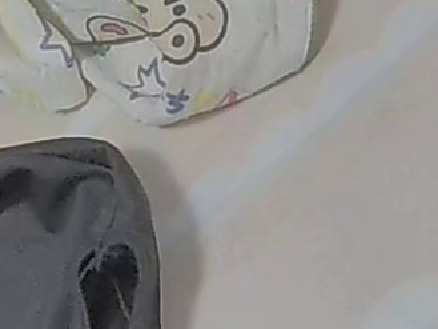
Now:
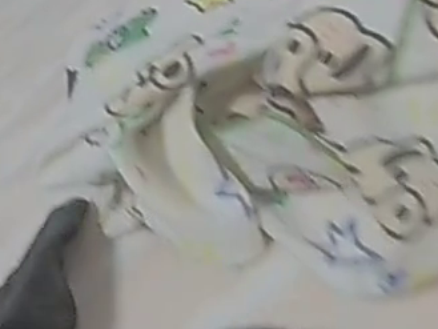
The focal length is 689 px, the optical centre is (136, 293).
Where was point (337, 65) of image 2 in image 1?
out of view
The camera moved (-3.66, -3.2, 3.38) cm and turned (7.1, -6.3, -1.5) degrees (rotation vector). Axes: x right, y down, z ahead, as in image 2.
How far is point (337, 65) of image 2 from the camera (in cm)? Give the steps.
Same point in image 1: out of view, so can't triangulate
Estimated depth ≈ 21.3 cm
